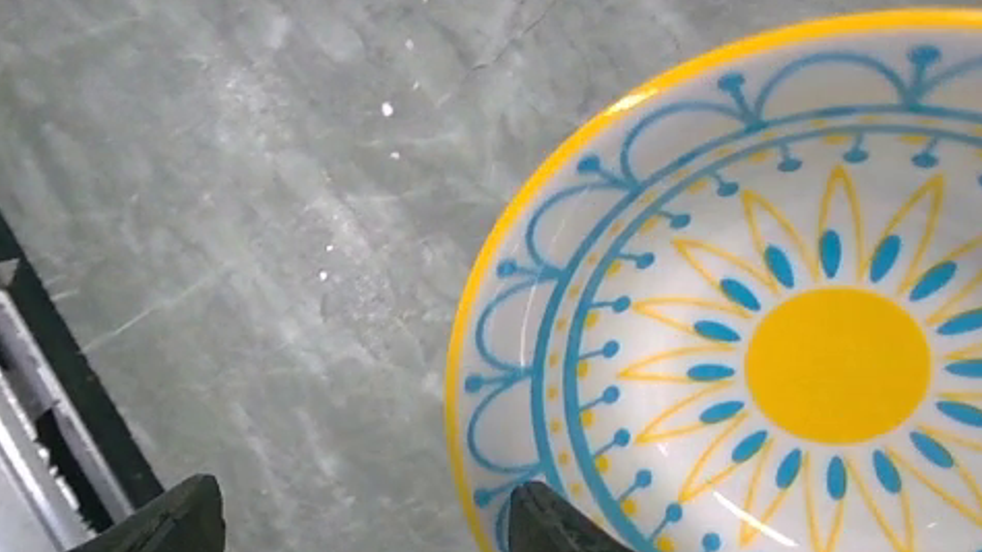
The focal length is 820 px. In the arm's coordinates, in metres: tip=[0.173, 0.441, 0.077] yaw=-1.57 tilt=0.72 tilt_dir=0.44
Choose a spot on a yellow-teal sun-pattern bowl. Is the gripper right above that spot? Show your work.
Yellow-teal sun-pattern bowl: pixel (749, 319)
Where the gripper would land: (471, 404)
Error right in the image ≈ 0.062 m
Error up in the image ≈ 0.028 m
Image right, in the arm's axes = (cos(yaw), sin(yaw)) = (cos(-1.57), sin(-1.57)) = (0.001, -1.000)
Image up, in the arm's axes = (-sin(yaw), cos(yaw)) = (1.000, 0.001)
Move = error right × image right + error up × image up = 0.062 × (0.001, -1.000) + 0.028 × (1.000, 0.001) = (0.028, -0.062) m
New position = tip + move = (0.173, 0.441) + (0.028, -0.062) = (0.201, 0.379) m
Length of the move = √(0.028² + (-0.062)²) = 0.068 m
Lined up (within 0.02 m)? 0.068 ≥ 0.02, so no
